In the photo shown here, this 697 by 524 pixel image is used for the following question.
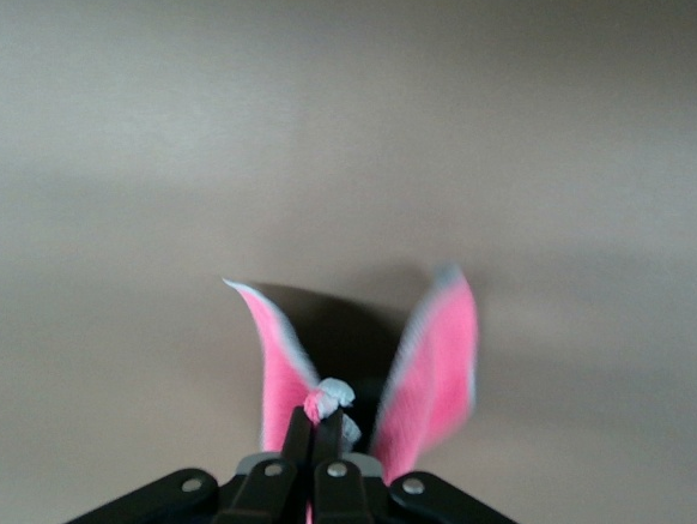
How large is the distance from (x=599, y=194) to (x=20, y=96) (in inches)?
15.91

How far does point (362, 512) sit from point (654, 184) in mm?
288

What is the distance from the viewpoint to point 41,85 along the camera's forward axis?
32.9 centimetres

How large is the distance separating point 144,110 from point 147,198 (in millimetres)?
60

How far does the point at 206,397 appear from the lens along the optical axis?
13.83 inches

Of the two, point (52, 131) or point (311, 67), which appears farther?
point (52, 131)

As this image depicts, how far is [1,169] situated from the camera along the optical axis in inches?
13.48

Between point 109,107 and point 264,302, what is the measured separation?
0.575ft

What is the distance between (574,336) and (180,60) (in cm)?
32.5

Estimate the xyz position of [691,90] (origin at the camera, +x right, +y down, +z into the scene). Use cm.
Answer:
(20.7, -10.4, 27.8)

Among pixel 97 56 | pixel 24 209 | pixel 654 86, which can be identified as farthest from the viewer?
pixel 24 209

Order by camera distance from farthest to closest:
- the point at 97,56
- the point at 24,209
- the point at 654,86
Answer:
1. the point at 24,209
2. the point at 97,56
3. the point at 654,86

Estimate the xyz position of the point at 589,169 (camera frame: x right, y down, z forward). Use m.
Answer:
(0.153, -0.058, 0.292)

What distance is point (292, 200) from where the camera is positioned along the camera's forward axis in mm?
319

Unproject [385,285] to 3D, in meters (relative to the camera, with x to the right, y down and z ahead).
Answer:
(0.025, 0.017, 0.320)

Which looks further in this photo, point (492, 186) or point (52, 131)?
point (52, 131)

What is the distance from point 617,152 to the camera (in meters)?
0.288

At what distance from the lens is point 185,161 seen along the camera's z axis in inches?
12.74

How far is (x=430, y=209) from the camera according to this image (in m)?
0.308

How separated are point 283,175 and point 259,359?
0.134 m

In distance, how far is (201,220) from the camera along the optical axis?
32.9 centimetres

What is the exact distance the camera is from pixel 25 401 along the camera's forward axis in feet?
1.220

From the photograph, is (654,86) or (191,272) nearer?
(654,86)
